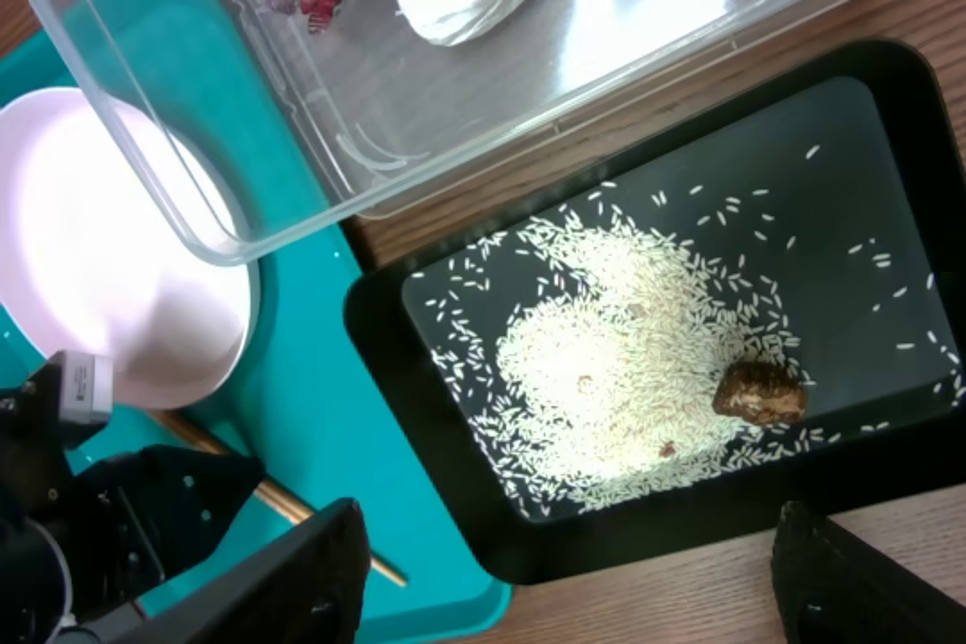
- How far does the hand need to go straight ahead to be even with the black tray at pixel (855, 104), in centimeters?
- 18.8 cm
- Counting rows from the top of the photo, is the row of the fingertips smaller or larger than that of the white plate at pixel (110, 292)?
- larger
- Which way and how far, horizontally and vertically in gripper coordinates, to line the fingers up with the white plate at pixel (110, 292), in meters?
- 0.286 m to the left; 0.062 m down
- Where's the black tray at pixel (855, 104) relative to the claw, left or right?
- right
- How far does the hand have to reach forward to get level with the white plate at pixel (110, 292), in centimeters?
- 25.8 cm
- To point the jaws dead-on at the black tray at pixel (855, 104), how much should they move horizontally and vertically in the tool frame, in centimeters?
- 12.0 cm to the right; 5.3 cm up
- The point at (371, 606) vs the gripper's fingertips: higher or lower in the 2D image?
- lower
